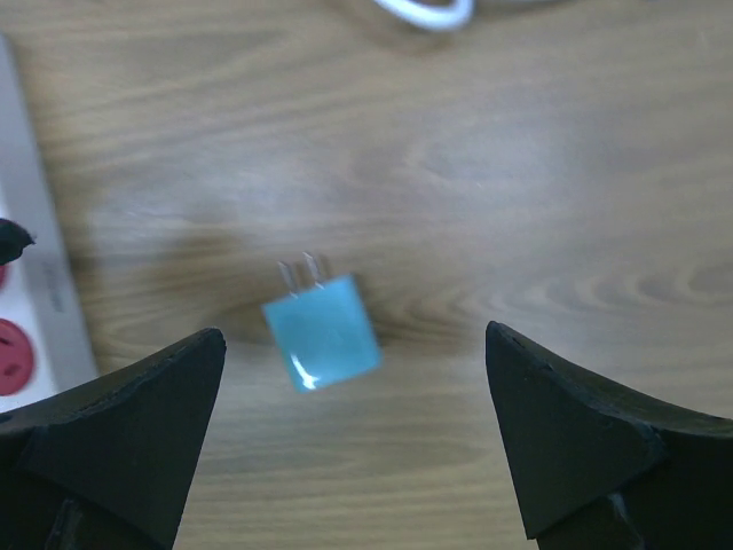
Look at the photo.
Prompt: what depth is the spot at <565, 172> at
Tell me briefly.
Response: Relative to the camera, the spot at <565, 172> sits at a depth of 209 mm.

Prompt: what depth is the spot at <680, 136> at
Tell me briefly.
Response: Relative to the camera, the spot at <680, 136> sits at a depth of 204 mm.

Prompt: what depth is the spot at <714, 205> at
Tell me briefly.
Response: Relative to the camera, the spot at <714, 205> sits at a depth of 206 mm.

Prompt: what depth is the spot at <22, 102> at
Tell me briefly.
Response: Relative to the camera, the spot at <22, 102> sits at a depth of 220 mm.

Prompt: what depth is the spot at <365, 425> at
Tell me briefly.
Response: Relative to the camera, the spot at <365, 425> sits at a depth of 227 mm.

